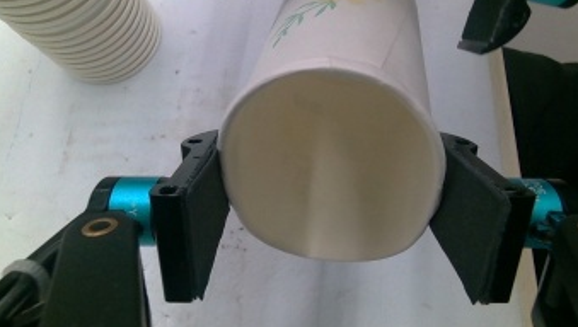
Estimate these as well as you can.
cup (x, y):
(331, 171)
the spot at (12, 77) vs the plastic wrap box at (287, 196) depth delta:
not in view
